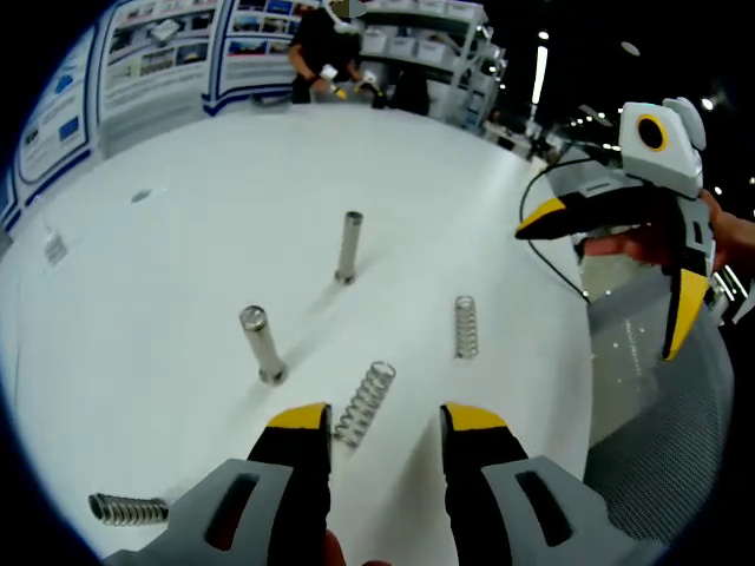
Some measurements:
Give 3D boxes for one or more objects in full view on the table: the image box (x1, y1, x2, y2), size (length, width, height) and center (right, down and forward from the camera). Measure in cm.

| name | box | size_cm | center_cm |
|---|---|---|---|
| metal bolt | [239, 305, 287, 384] | [1.3, 1.2, 5.8] | [-5.5, 3.4, 11.0] |

